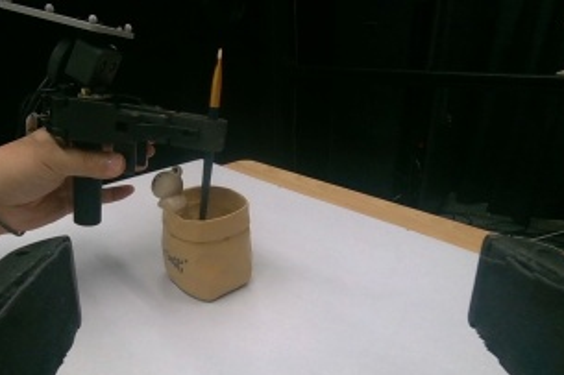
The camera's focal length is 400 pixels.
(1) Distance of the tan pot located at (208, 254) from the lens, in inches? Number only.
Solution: 12.6
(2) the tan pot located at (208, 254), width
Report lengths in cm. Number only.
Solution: 7.3
